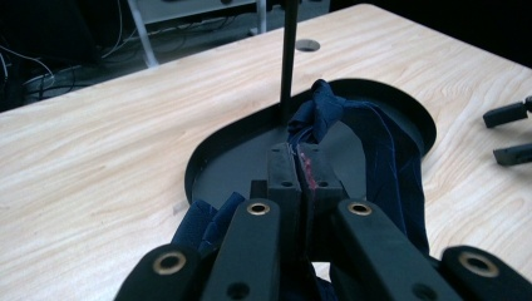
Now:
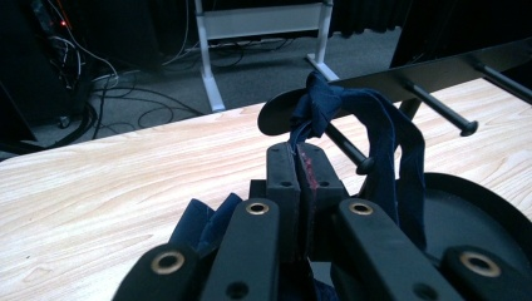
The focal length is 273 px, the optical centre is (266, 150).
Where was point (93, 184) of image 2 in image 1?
[39, 138]
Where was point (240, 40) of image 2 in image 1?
[180, 24]
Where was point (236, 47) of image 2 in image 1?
[177, 30]
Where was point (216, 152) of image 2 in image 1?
[157, 96]
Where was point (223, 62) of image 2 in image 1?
[167, 47]
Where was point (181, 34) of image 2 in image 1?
[116, 23]
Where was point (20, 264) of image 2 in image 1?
out of view
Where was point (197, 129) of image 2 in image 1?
[137, 82]
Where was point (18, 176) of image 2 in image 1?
out of view
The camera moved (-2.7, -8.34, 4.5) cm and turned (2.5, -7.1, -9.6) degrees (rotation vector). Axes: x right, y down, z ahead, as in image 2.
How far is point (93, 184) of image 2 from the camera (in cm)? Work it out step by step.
In image 1: (39, 138)
Lens distortion: small
Without the rotation = (39, 138) rotated by (-2.5, 7.1, 9.6) degrees = (95, 119)
Disparity in y = 119 - 184 = -65 px
Pixels from centre = 119 - 150 = -31 px
Depth = (focal length * move down - pixels from centre * move ahead) / disparity = (273 * (-8.34) - (-31) * 4.5) / (-65) = (-2276.82 - (-139.5)) / (-65) = -2137.32 / (-65) = 32.9 cm
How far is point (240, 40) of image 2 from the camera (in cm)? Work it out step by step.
In image 1: (180, 24)
Lens distortion: small
Without the rotation = (180, 24) rotated by (-2.5, 7.1, 9.6) degrees = (237, 32)
Disparity in y = 32 - 40 = -8 px, too small to triangulate
Estimated depth: about 192.6 cm
